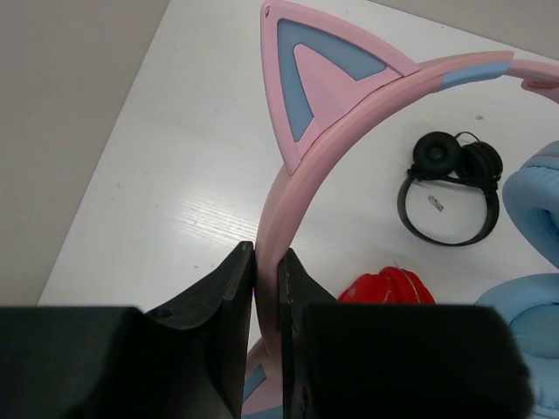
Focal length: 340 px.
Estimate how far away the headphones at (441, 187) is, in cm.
51.7
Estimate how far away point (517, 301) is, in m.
0.20
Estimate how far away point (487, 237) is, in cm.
54.1
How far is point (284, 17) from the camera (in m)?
0.10
